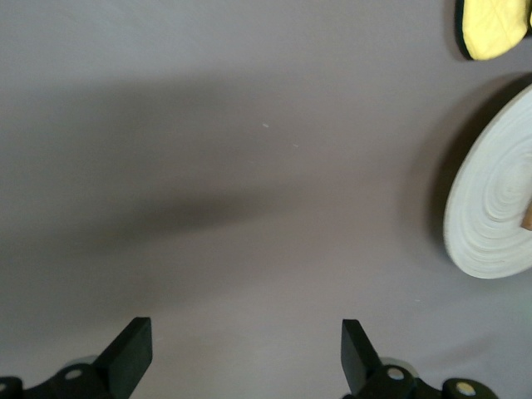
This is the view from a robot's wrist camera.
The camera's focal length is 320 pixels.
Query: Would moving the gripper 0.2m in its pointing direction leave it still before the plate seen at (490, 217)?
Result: Yes.
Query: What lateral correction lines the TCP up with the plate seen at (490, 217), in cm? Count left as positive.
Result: -32.3
